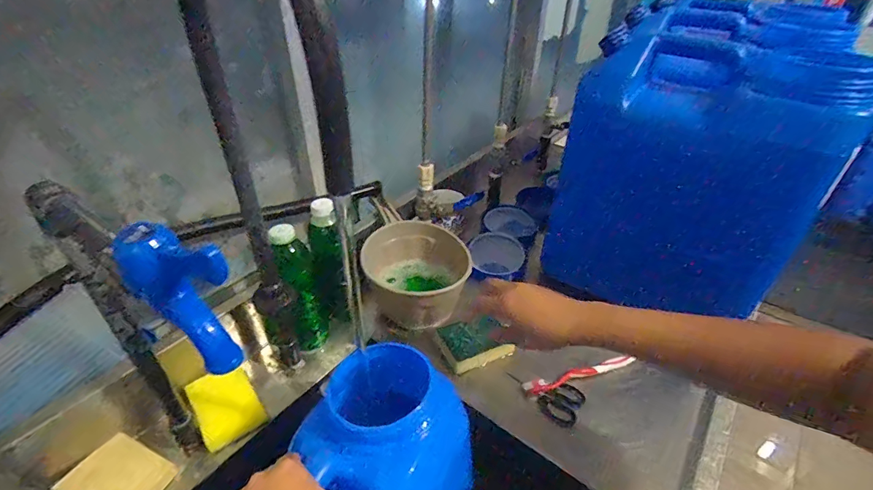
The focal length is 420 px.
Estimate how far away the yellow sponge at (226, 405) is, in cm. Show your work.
Opposite edges: (205, 374), (238, 439)
Real size across the view ≈ 9.5 cm
Apparent size = √((238 - 205)² + (439 - 374)²) = 73 px
Depth = focal length × real size / apparent size = 420 × 9.5 / 73 = 54.7 cm
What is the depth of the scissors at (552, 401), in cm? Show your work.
Opposite edges: (508, 373), (577, 420)
Real size across the view ≈ 11.8 cm
Apparent size = √((577 - 508)² + (420 - 373)²) = 83 px
Depth = focal length × real size / apparent size = 420 × 11.8 / 83 = 59.7 cm
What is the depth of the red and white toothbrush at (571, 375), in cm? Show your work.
Opposite edges: (524, 391), (636, 358)
Real size across the view ≈ 16.8 cm
Apparent size = √((636 - 524)² + (391 - 358)²) = 117 px
Depth = focal length × real size / apparent size = 420 × 16.8 / 117 = 60.3 cm
